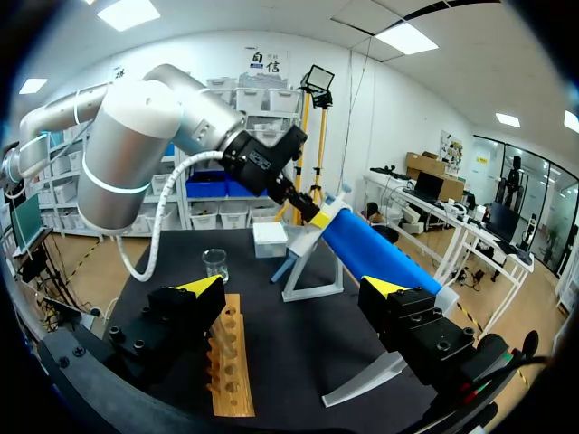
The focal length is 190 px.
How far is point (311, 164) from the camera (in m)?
2.42
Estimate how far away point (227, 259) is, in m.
0.58
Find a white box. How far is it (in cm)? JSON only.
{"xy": [270, 237], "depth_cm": 60.9}
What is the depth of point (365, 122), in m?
2.42
